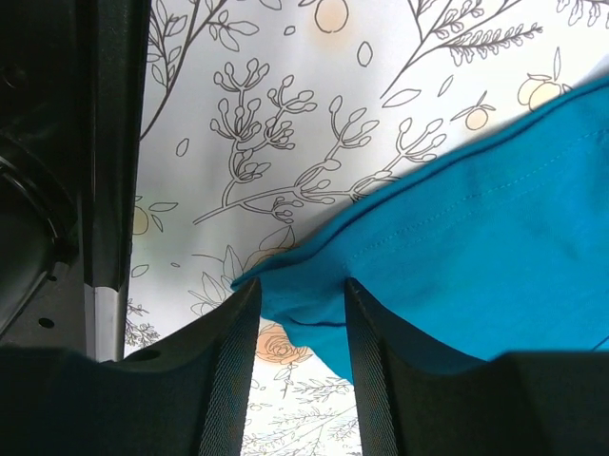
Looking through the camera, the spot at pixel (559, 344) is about 178 millimeters away.
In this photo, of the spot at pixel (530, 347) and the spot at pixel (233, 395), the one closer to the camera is the spot at pixel (233, 395).
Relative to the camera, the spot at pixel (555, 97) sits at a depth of 112 millimeters.
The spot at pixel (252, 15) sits 96 millimeters from the camera.
